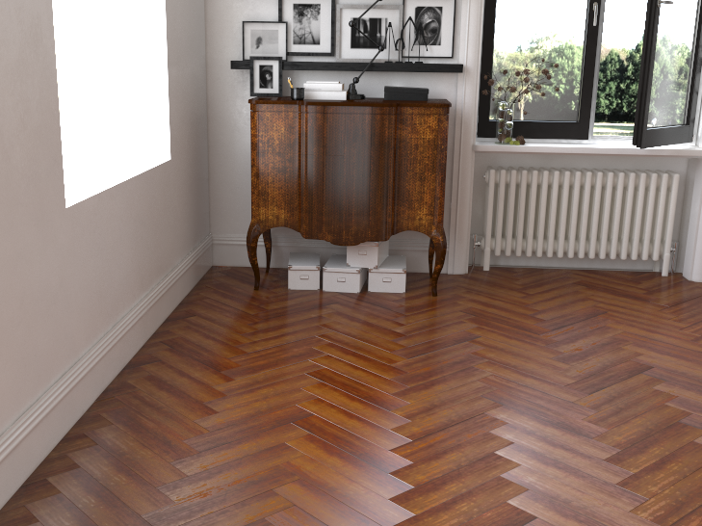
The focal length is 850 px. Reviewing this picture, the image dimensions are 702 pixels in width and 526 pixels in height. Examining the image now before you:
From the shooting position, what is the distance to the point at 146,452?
322 centimetres

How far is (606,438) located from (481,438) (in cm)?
51

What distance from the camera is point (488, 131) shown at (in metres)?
6.06

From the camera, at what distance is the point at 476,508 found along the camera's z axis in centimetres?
289

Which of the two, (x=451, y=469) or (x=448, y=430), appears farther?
(x=448, y=430)

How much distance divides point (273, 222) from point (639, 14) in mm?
5293

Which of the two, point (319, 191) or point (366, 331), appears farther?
point (319, 191)

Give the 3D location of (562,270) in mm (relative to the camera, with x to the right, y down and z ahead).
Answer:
(1528, 54, 6210)

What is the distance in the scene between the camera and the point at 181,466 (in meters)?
3.12

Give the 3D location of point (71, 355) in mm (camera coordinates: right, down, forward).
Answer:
(-1140, 379, 3445)

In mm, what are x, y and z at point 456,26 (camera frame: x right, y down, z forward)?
(692, -1547, 5662)

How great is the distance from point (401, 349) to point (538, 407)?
0.92m

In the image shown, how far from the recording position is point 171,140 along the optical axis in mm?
4947

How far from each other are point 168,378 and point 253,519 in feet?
4.43

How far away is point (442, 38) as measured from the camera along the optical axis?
5.65 metres

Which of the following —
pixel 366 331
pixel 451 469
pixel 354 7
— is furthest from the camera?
pixel 354 7

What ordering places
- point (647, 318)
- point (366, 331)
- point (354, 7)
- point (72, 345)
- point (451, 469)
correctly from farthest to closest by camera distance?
1. point (354, 7)
2. point (647, 318)
3. point (366, 331)
4. point (72, 345)
5. point (451, 469)

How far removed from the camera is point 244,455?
322 cm

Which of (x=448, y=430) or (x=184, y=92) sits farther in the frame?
(x=184, y=92)

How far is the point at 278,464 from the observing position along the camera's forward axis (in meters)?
3.16

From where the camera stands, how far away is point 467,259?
19.8 ft

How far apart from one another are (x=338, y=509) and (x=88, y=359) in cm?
137

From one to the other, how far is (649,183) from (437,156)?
1724mm
